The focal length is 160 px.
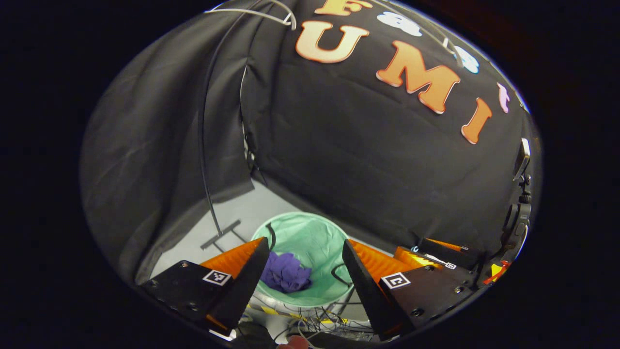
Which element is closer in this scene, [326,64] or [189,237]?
[326,64]

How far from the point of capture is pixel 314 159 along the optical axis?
0.780 metres

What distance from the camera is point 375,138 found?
60.8 cm

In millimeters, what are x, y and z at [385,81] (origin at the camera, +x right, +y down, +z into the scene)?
(297, -425, 442)

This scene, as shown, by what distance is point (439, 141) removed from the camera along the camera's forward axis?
485mm

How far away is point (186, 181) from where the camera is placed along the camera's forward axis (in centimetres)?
58.2

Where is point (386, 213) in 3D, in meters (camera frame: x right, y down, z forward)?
(0.455, 0.242, 0.810)

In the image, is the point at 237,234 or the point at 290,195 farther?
the point at 290,195

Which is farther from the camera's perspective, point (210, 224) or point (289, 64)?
point (210, 224)

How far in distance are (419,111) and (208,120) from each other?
0.943m

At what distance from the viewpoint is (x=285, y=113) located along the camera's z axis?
692 mm

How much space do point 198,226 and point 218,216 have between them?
0.450 feet

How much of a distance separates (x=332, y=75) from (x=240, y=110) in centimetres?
51.4

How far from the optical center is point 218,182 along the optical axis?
2.537ft

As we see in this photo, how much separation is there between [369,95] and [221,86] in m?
0.678

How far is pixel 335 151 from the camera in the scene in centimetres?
71.4

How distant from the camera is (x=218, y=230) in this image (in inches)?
23.78

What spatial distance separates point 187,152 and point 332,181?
0.756 meters

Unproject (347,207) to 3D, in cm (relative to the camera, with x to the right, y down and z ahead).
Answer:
(22.1, 20.3, 87.6)

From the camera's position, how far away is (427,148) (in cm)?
52.8

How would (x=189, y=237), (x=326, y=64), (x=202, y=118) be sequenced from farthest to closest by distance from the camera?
(x=189, y=237), (x=326, y=64), (x=202, y=118)

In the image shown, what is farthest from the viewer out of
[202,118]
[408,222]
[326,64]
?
[408,222]

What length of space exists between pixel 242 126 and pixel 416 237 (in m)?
1.440
